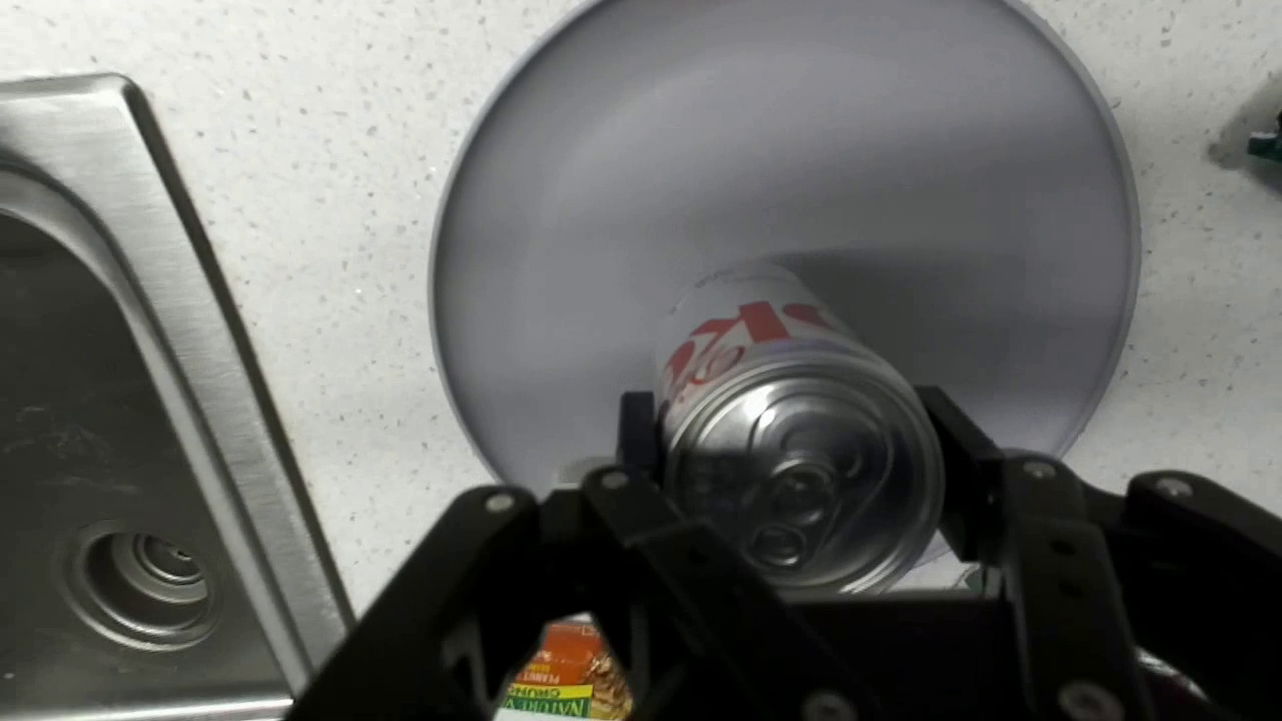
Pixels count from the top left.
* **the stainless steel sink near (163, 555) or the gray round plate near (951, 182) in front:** gray round plate
